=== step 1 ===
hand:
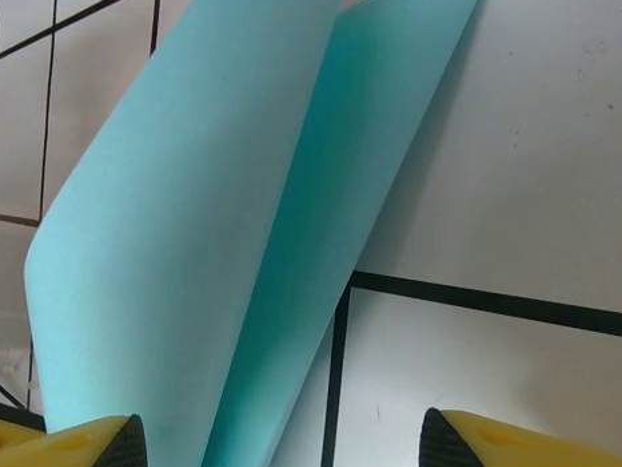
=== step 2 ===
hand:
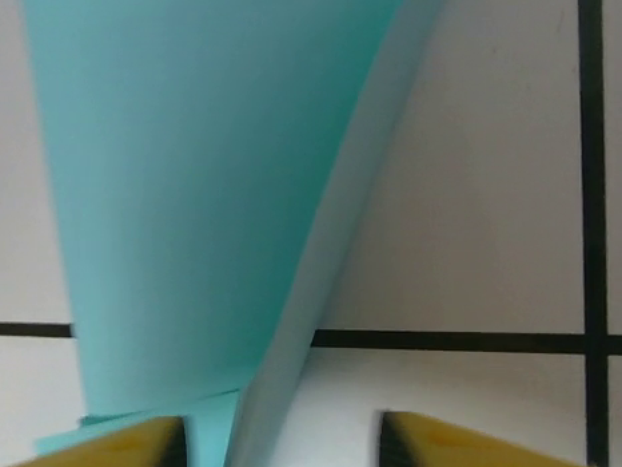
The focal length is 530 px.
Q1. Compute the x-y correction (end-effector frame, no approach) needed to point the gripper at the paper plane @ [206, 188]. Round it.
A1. left 2 cm; up 3 cm

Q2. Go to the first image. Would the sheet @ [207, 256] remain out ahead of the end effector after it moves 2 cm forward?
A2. yes

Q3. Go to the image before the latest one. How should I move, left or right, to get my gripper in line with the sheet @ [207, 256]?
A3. left

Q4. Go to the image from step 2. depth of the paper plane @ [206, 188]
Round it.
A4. 12 cm

